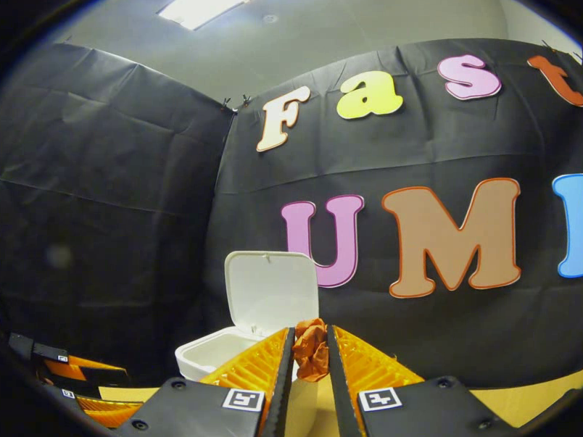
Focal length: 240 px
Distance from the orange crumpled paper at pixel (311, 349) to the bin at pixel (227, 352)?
approximately 302 mm
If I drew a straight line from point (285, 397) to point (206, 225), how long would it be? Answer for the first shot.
approximately 1076 mm
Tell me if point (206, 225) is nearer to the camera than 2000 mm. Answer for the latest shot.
yes
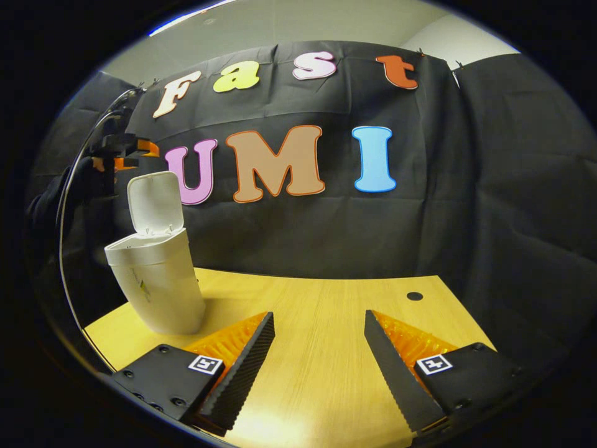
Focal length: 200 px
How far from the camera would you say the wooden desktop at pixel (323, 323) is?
approximately 439 mm
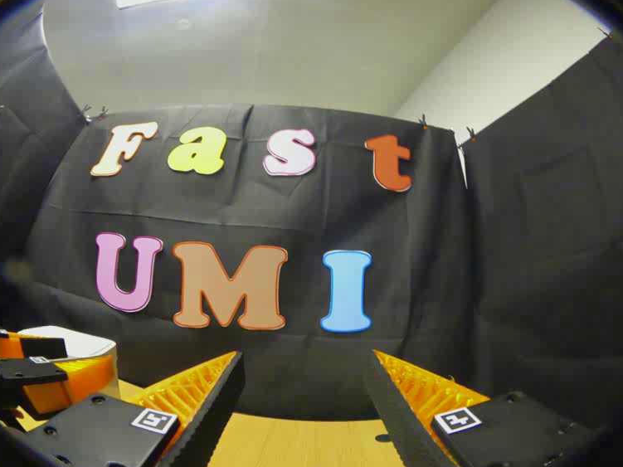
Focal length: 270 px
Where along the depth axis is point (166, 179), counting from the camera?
approximately 898 mm
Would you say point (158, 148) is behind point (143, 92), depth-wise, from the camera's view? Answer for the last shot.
no
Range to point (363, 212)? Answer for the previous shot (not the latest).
approximately 697 mm
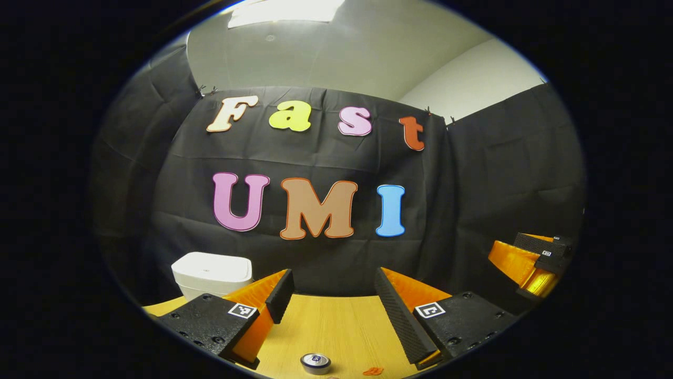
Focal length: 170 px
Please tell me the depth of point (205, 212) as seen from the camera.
approximately 618 mm
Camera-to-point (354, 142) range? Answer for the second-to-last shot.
approximately 1048 mm
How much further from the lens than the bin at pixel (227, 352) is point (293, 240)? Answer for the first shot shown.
approximately 415 mm
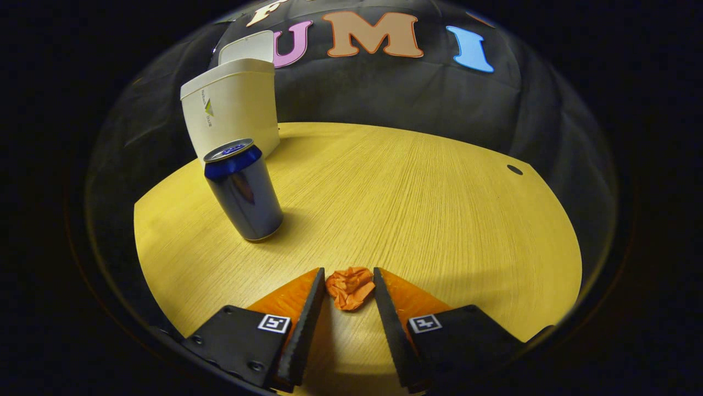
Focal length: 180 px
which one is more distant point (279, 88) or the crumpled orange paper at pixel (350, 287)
point (279, 88)
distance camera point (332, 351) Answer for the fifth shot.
approximately 95 mm
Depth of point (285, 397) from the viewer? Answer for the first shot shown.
approximately 64 mm
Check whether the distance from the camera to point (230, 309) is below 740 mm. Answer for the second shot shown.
yes
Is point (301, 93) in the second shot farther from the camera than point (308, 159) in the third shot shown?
no
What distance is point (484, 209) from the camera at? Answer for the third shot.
approximately 892 mm
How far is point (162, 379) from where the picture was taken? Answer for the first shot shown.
approximately 719 mm
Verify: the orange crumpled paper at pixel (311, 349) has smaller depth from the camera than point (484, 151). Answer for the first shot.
yes
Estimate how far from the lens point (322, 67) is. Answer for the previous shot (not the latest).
approximately 1427 mm
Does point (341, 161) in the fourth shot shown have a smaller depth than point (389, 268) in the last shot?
no
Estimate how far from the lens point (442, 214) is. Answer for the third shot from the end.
approximately 921 mm
